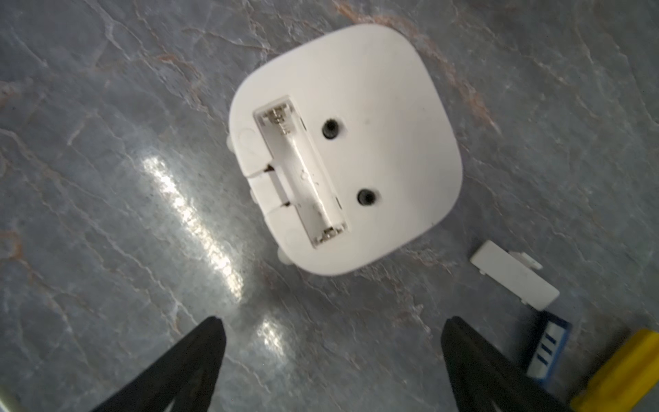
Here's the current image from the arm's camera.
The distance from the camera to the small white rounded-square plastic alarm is 0.097 m.
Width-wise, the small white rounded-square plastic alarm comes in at 0.088 m.
